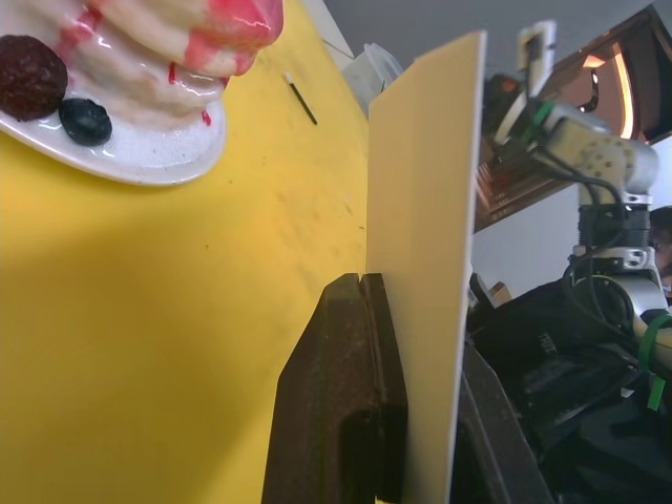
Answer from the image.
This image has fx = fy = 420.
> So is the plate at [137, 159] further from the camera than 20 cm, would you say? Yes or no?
no
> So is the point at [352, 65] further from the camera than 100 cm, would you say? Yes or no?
no
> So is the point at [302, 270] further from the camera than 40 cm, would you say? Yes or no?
no
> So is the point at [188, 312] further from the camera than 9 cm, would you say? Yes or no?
yes
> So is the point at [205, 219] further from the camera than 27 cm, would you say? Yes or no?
no
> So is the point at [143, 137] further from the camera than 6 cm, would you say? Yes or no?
yes
